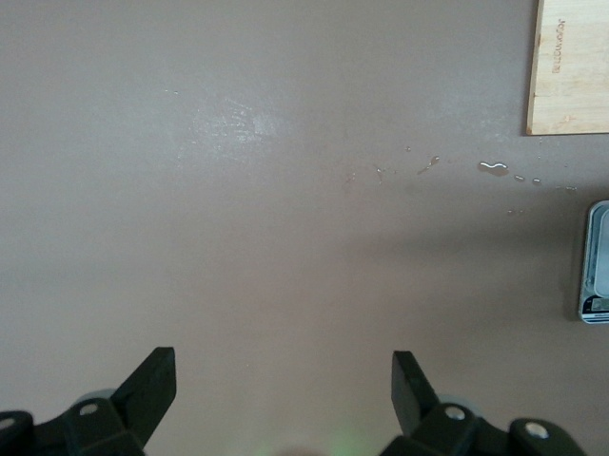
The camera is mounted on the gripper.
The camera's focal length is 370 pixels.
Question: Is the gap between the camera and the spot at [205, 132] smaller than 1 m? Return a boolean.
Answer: True

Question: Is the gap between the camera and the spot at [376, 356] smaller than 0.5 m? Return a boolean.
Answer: False

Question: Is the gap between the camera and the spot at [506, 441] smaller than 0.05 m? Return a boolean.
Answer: False

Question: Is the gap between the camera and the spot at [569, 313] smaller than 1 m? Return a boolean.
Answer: True

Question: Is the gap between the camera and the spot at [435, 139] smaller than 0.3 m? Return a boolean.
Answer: False

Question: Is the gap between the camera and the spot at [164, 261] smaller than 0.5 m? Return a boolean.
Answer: False

